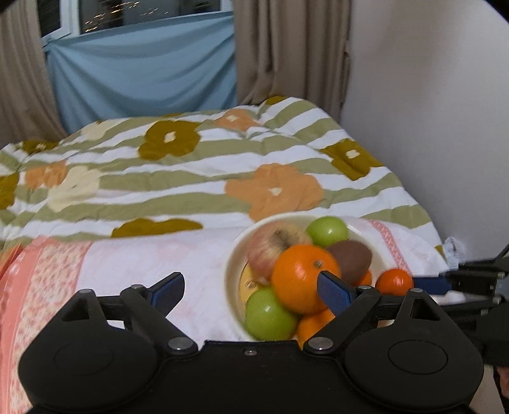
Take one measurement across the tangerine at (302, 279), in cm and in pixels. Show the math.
True size ≈ 5.7 cm
Edge pixels: (289, 309), (318, 246)
Size in pixels = sqrt((318 - 289)^2 + (309 - 246)^2) = 69 px
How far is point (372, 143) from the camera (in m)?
1.077
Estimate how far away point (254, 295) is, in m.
0.210
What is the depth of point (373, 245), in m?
0.273
